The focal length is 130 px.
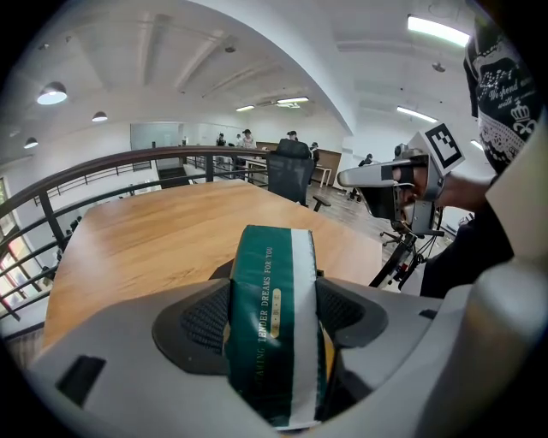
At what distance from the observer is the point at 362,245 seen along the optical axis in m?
0.43

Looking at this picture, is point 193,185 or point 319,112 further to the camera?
point 319,112

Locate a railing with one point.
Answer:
(129, 167)

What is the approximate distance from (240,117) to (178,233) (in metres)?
7.59

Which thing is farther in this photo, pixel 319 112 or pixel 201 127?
pixel 201 127

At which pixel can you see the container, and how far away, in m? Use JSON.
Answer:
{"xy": [220, 271], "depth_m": 0.236}

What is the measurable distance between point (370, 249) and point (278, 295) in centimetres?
51.0

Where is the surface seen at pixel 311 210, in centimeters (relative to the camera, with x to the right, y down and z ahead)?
(19.8, -3.0, 64.9)

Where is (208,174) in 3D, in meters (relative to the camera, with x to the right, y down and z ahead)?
(-0.546, -0.355, 0.999)

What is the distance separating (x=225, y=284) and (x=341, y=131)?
5.54 m

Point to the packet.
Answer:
(272,329)

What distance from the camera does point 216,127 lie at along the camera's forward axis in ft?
17.41

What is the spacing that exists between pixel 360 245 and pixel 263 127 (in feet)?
22.60

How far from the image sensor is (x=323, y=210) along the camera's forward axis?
2.78 meters

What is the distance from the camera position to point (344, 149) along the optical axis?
391.9 cm

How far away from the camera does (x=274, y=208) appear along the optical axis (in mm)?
608

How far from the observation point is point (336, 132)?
3987 millimetres

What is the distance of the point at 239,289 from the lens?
7.8 cm

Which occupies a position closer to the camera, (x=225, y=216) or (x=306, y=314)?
(x=306, y=314)

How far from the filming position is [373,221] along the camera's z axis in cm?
256.7
